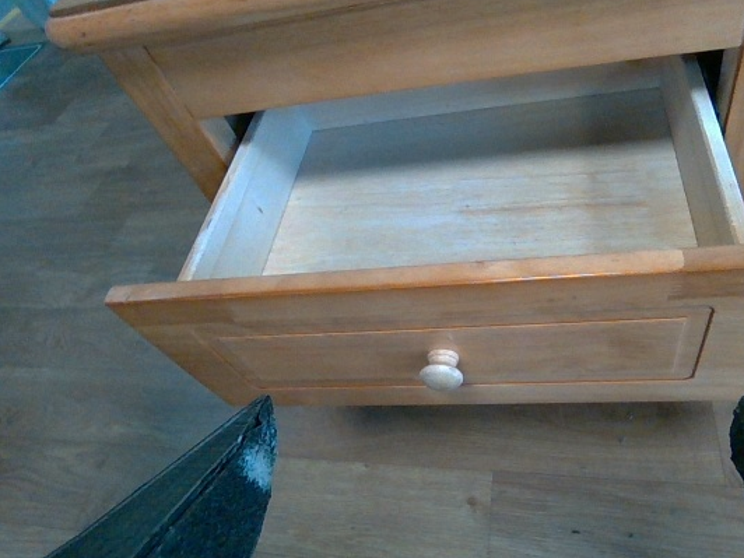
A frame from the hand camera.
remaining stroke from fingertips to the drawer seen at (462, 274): 164 millimetres
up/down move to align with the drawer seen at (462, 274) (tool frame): down: 63 millimetres
